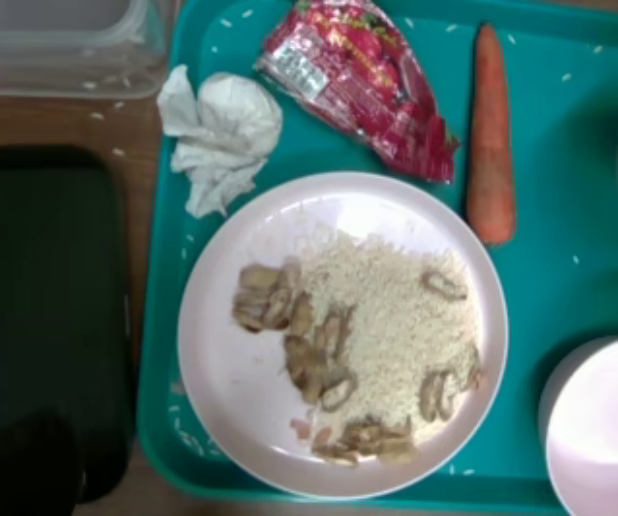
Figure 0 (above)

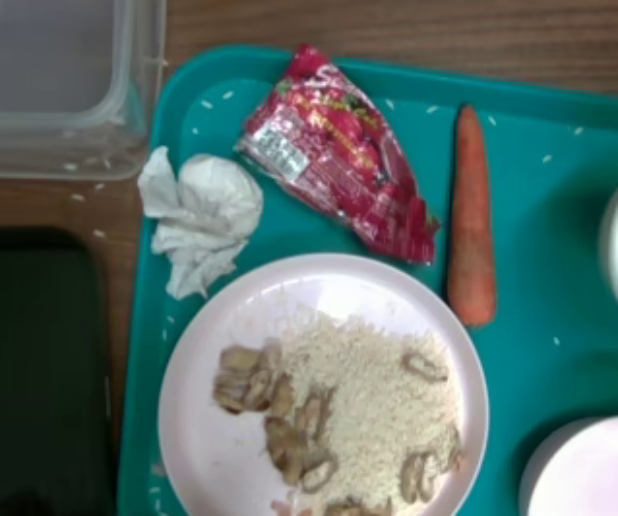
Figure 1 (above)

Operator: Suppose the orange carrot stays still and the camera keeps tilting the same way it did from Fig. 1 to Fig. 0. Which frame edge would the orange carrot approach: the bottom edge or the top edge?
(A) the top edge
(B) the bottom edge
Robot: A
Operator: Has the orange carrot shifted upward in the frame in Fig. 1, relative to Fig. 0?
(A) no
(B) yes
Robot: A
